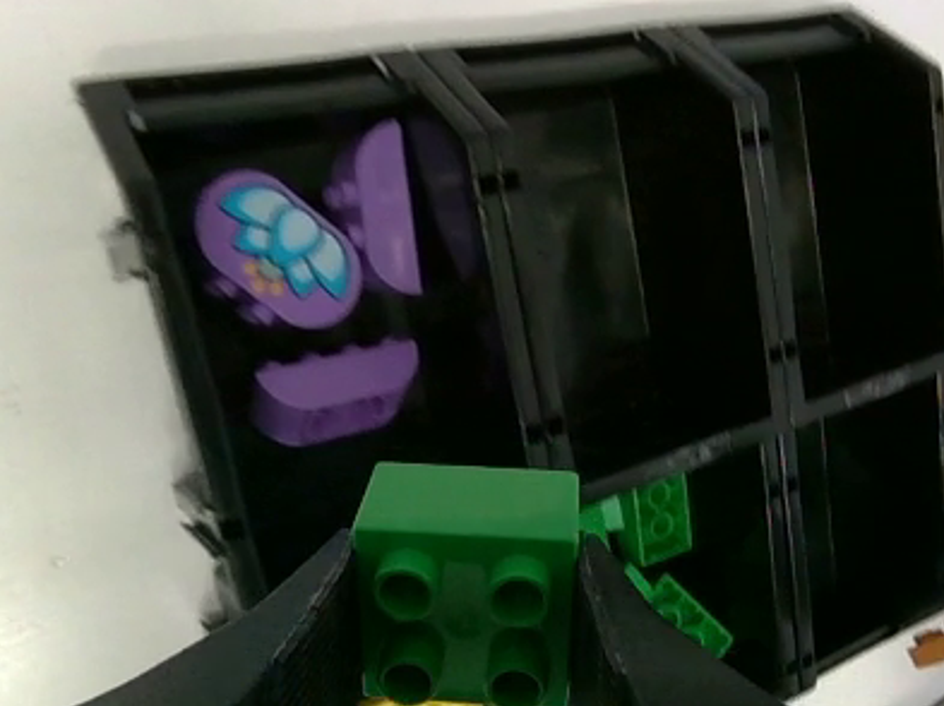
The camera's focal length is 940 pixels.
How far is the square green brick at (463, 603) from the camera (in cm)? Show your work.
True size: about 3.4 cm
Opposite edges: (459, 702), (470, 467)
Apparent size = sqrt((470 - 459)^2 + (702 - 467)^2) = 235 px
Depth = focal length * true size / apparent size = 940 * 3.4 / 235 = 13.6 cm
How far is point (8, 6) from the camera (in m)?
0.308
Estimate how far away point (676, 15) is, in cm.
44.1
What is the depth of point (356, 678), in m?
0.136
